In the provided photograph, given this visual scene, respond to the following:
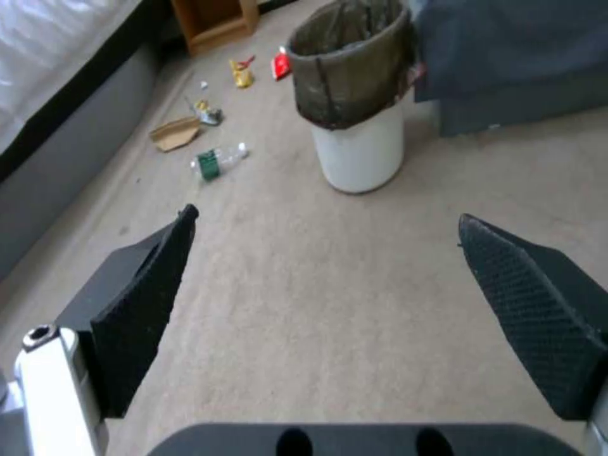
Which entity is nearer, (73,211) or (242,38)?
(73,211)

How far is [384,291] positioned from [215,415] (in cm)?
32.0

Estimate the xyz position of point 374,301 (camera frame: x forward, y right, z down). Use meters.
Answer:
(0.531, 0.121, 0.096)

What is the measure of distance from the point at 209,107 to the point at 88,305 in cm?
130.2

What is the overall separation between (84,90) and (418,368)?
1342mm

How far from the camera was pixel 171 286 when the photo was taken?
10.0 centimetres

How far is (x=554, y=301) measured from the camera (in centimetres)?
7.5

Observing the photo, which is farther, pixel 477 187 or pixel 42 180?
pixel 42 180

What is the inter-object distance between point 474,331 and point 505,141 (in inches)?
15.73

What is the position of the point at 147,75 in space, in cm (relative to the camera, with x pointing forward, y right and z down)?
(156.2, -80.9, -59.0)

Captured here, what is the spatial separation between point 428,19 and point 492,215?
305 mm

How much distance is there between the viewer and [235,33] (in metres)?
1.745

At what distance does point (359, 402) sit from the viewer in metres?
0.439

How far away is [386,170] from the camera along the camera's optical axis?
0.684m

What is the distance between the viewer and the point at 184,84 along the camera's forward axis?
1.532 m

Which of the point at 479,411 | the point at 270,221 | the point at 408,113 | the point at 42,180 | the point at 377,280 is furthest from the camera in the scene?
the point at 42,180

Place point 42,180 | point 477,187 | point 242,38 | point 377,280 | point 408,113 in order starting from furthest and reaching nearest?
point 242,38 → point 42,180 → point 408,113 → point 477,187 → point 377,280

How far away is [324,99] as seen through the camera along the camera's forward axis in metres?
0.593

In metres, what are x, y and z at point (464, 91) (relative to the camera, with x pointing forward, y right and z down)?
(0.632, 0.333, -0.213)

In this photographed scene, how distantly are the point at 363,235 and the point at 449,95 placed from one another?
0.289m

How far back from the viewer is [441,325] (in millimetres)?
472

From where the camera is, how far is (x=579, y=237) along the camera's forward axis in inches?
19.49

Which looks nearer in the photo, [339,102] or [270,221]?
[339,102]
